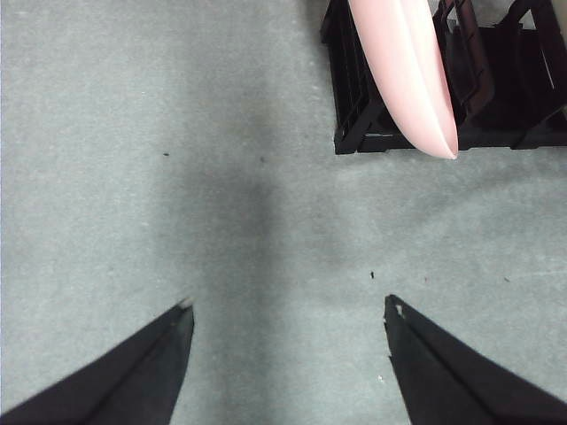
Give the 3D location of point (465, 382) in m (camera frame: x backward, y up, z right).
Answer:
(-0.077, -0.032, 0.033)

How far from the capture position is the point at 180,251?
29.3 cm

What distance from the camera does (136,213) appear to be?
0.295m

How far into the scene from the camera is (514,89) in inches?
13.94

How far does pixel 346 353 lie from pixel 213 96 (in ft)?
0.745

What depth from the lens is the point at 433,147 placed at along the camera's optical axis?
23.9 cm

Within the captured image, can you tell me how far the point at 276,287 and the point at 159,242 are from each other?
0.301 ft

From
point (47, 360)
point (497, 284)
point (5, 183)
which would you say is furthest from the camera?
point (497, 284)

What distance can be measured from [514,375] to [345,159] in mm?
266

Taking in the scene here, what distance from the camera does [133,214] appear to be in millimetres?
294

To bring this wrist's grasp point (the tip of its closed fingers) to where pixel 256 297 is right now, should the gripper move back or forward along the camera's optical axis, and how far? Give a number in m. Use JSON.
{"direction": "forward", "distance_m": 0.169}

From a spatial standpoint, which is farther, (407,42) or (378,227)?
(378,227)

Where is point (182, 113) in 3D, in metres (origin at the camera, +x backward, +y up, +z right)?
(-0.322, 0.080, -0.086)

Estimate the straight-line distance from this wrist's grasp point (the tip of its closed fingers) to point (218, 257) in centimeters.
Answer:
18.1

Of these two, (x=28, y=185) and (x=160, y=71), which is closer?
(x=28, y=185)

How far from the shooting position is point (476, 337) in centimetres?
30.9

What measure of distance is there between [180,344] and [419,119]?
177 millimetres

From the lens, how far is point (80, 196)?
292mm

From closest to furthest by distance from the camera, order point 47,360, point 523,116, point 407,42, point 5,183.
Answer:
point 407,42
point 47,360
point 5,183
point 523,116

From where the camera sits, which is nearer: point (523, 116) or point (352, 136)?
point (352, 136)

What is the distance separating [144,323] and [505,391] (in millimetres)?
249

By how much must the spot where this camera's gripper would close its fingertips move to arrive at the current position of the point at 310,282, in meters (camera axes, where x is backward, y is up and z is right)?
(-0.178, -0.022, 0.014)

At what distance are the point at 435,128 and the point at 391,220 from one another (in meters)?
0.111

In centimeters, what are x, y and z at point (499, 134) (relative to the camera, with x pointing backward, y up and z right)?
(-34.2, 6.7, 17.7)

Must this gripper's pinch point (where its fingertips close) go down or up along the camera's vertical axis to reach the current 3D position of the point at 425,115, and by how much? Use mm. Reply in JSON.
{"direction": "up", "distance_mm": 84}

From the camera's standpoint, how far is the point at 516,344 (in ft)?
1.025

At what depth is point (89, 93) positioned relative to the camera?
31.4cm
